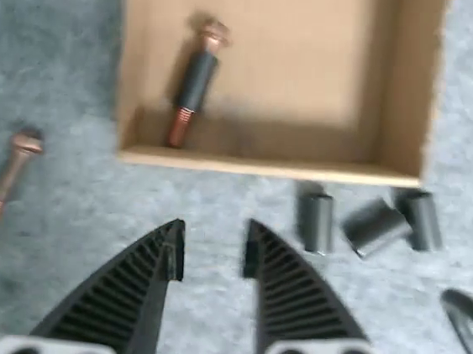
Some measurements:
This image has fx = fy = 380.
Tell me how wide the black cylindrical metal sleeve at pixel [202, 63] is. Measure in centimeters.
I'd estimate 1.4 cm.
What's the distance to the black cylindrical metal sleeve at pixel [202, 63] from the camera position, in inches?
It's 8.3 in away.
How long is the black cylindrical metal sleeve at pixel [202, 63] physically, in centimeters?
I'd put the black cylindrical metal sleeve at pixel [202, 63] at 3.3 cm.
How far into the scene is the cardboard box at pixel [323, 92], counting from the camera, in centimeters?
I'd estimate 22.9 cm.
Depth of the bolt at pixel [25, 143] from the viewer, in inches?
About 8.6 in from the camera.
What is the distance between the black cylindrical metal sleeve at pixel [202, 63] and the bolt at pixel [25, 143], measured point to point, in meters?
Roughly 0.112 m.
